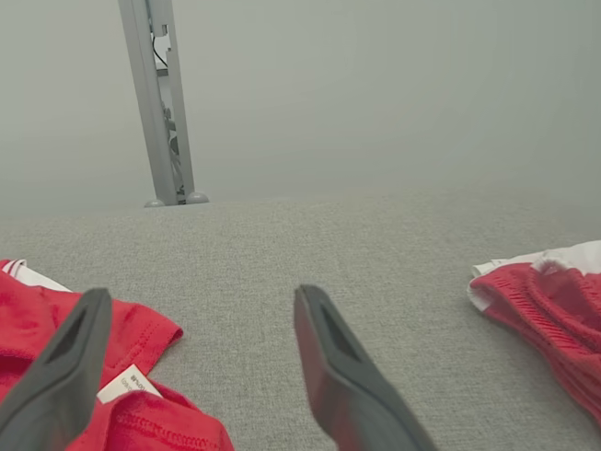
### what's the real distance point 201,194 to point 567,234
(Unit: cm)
52.7 centimeters

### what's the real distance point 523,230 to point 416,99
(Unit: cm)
39.1 centimeters

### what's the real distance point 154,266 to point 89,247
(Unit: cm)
7.6 centimeters

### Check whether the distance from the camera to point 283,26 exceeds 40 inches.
no

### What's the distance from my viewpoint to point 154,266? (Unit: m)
0.339 meters

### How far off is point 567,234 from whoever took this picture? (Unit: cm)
40.7 centimeters

